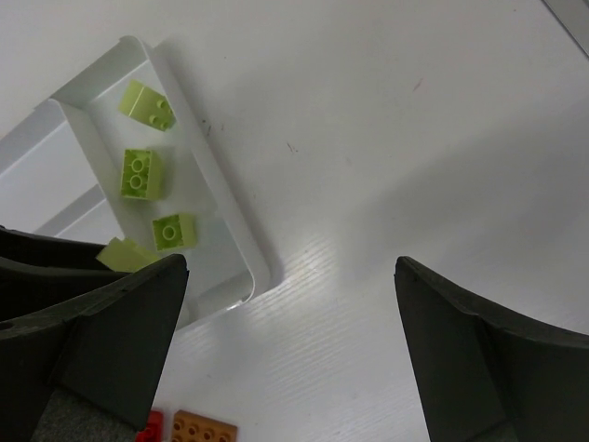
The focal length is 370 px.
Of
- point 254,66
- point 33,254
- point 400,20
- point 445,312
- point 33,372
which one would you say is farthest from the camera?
point 254,66

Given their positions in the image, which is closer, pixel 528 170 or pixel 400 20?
pixel 528 170

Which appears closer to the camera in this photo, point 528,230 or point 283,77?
point 528,230

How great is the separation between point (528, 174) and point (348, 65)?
6.94 inches

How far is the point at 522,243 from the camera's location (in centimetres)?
28.6

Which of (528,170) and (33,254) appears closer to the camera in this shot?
(33,254)

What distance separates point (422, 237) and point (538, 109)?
0.136m

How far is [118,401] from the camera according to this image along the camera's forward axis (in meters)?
0.098

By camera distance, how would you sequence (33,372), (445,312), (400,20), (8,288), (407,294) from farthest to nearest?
(400,20), (8,288), (407,294), (445,312), (33,372)

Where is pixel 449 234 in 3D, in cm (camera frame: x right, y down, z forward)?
(12.9, 1.1, 30.0)

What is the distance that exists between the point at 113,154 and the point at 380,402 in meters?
0.355

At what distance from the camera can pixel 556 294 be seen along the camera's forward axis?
0.279 meters

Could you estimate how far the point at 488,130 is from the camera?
0.292m

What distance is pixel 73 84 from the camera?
1.173 feet

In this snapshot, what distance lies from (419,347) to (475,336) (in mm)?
42

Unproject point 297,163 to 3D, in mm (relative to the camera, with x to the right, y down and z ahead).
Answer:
(3, -53, 334)

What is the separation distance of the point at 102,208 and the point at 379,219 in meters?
0.284

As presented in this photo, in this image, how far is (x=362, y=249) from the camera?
31.8cm

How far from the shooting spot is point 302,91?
333 mm

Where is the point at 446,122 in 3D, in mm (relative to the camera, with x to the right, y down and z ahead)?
(127, -83, 301)

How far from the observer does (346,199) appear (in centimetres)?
32.2

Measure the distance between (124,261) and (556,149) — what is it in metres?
0.344

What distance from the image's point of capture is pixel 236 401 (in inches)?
13.69
